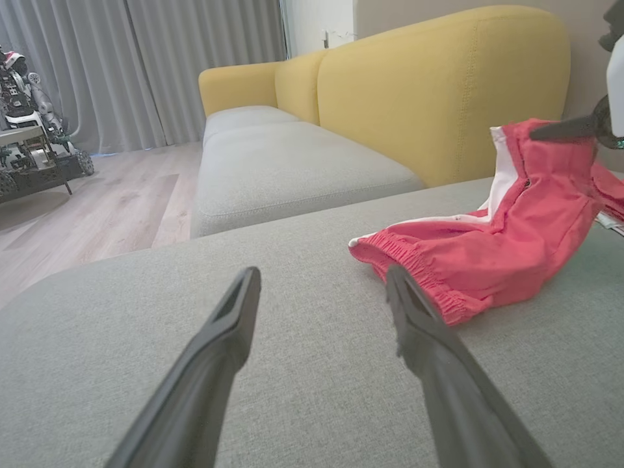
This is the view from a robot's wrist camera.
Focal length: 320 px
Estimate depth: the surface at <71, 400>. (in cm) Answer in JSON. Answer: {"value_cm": 24.9}
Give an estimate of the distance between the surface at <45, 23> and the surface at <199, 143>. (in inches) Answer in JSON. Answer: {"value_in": 69.8}
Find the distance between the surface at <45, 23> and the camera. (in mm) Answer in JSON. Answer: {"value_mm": 2898}
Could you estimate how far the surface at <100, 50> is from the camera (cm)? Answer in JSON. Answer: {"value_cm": 309.1}
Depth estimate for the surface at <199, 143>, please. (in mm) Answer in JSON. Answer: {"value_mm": 3448}
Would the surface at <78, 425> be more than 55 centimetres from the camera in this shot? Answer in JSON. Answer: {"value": false}
